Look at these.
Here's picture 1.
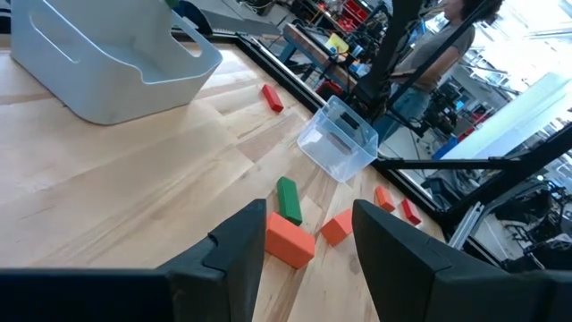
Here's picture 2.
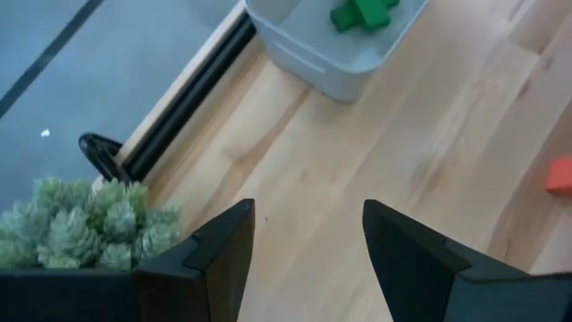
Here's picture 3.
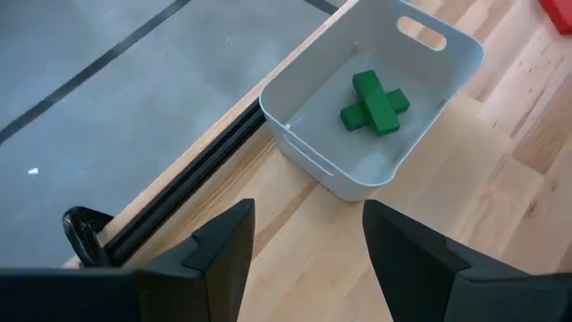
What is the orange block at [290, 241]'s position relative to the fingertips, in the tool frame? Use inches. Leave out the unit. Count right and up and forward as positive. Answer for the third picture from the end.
(-0.3, -5.0, +6.4)

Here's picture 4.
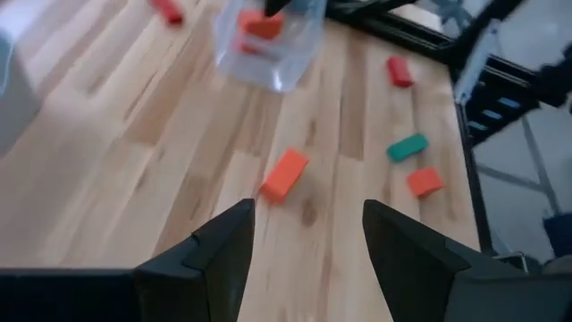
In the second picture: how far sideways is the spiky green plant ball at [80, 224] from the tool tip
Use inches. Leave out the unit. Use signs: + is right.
-5.3

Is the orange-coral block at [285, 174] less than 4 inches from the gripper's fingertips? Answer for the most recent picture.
no

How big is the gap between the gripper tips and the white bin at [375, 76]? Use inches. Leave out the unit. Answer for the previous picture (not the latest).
10.2

